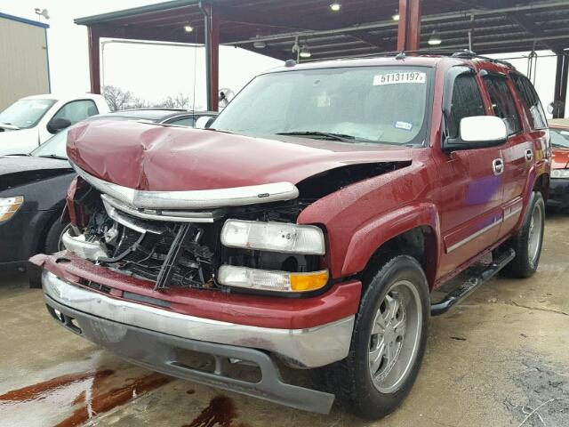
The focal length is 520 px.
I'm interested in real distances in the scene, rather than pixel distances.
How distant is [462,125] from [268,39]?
14.5 metres

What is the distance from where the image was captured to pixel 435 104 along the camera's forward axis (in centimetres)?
322

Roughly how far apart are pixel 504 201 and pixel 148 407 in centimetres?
299

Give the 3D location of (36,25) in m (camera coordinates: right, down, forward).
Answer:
(-9.31, -7.05, 19.61)

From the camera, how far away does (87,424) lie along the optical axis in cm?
259

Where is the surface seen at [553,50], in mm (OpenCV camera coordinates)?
(9428, -5719, 18344)

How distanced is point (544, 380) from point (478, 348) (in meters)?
0.51

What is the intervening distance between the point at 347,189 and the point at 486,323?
234cm

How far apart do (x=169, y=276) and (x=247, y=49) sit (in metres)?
18.2

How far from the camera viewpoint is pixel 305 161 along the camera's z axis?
7.47ft

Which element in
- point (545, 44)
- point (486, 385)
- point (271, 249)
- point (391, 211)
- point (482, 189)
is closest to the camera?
point (271, 249)

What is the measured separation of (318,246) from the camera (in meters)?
2.10

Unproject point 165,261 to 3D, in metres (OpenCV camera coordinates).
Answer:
(-0.50, 0.20, 2.21)

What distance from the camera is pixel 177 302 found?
2141 mm

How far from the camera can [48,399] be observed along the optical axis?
2838 millimetres

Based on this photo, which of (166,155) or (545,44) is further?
(545,44)

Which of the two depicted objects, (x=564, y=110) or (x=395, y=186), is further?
(x=564, y=110)

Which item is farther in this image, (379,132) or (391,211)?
(379,132)

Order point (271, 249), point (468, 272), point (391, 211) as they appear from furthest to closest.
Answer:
1. point (468, 272)
2. point (391, 211)
3. point (271, 249)

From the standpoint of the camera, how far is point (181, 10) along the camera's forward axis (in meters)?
13.7

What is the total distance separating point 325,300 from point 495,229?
243 cm

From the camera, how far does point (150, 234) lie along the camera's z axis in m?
2.41

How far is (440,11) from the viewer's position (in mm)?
13195
